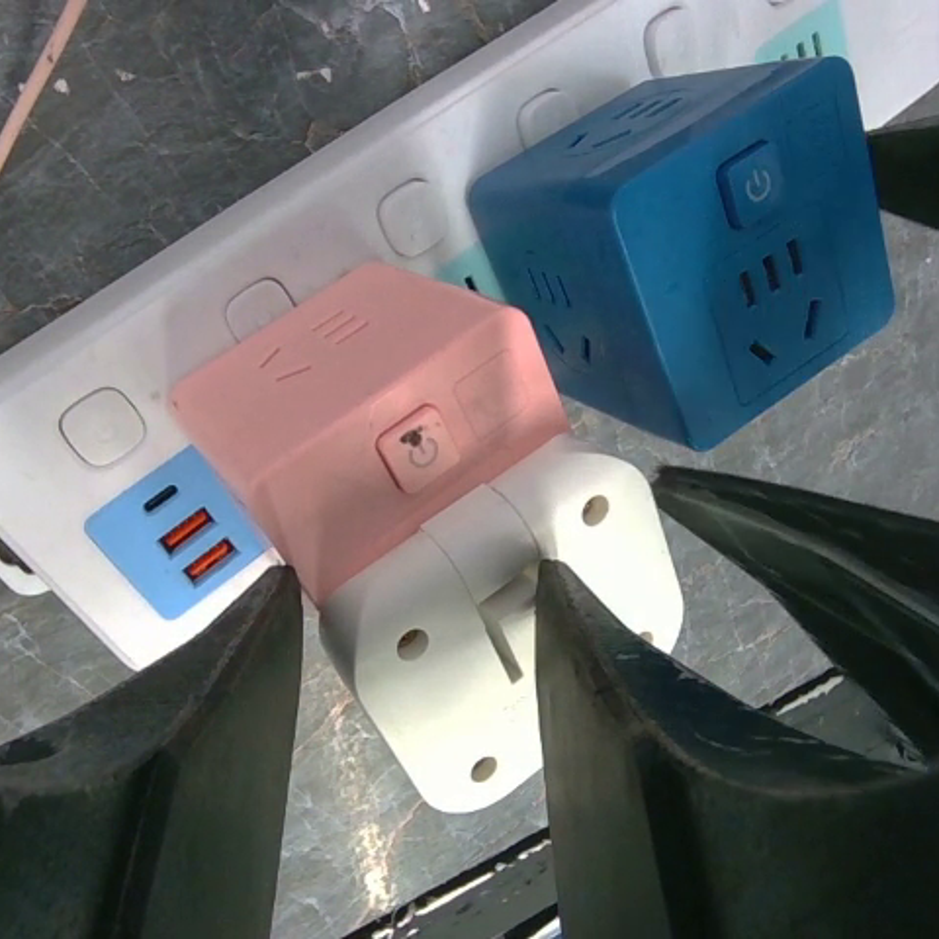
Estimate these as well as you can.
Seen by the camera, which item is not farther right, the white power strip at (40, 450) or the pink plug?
the white power strip

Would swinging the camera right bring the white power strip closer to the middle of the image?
no

